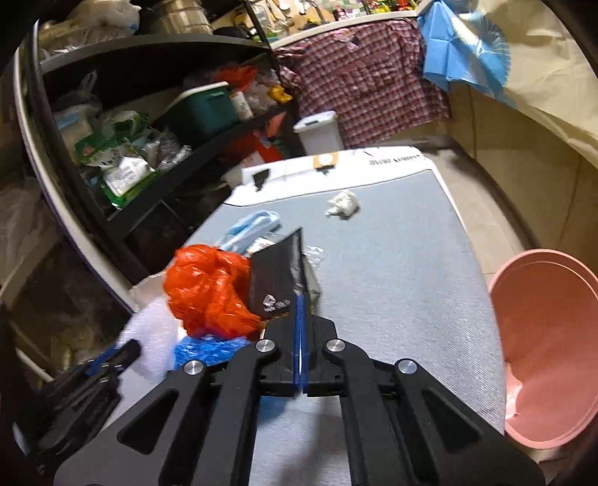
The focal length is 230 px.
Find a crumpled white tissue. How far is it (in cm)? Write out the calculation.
Position in the image: (344, 204)
Edge pixels: (334, 196), (349, 217)
Apparent span = sqrt((349 - 334)^2 + (217 - 196)^2) = 26 px
Physical span ≈ 3.8 cm
Distance from the camera = focal length * physical span / apparent span = 230 * 3.8 / 26 = 33.6 cm
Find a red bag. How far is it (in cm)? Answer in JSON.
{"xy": [206, 288], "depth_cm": 17.6}
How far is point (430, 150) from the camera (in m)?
1.10
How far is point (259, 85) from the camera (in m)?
0.99
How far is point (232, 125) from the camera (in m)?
0.68
